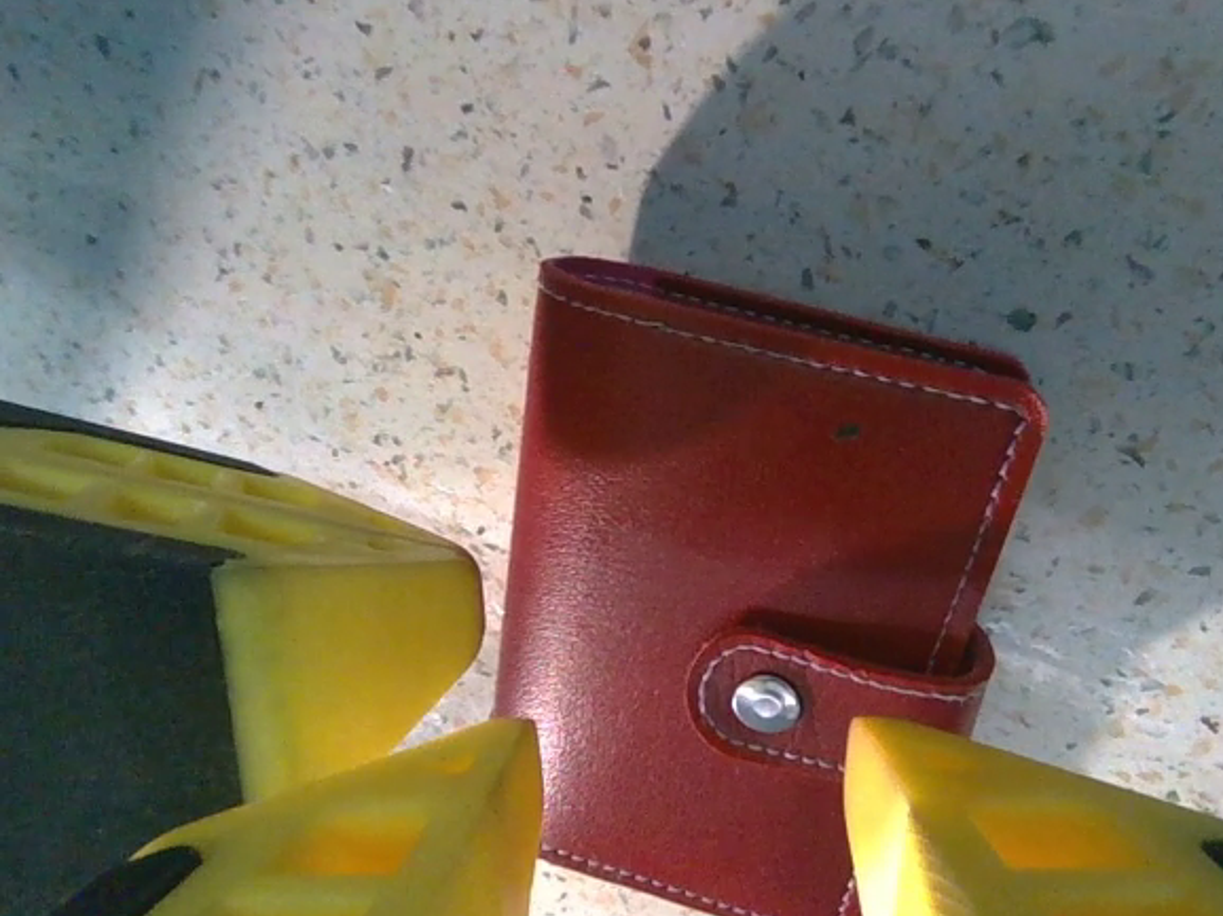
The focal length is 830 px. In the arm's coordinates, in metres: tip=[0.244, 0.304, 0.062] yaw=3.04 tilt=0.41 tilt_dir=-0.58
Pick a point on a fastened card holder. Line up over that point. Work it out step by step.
Fastened card holder: at (720, 487)
Spot straight below the gripper: (758, 649)
Error right in the image ≈ -0.006 m
Error up in the image ≈ 0.022 m
Image right, in the arm's axes = (cos(yaw), sin(yaw)) = (cos(3.04), sin(3.04)) = (-0.995, 0.101)
Image up, in the arm's axes = (-sin(yaw), cos(yaw)) = (-0.101, -0.995)
Move = error right · image right + error up · image up = -0.006 · (-0.995, 0.101) + 0.022 · (-0.101, -0.995) = (0.004, -0.022) m
Target = tip + move = (0.244, 0.304) + (0.004, -0.022) = (0.248, 0.282) m
Length of the move = √(0.004² + (-0.022)²) = 0.022 m
Already lined up (within 0.02 m)? 0.022 ≥ 0.02, so no
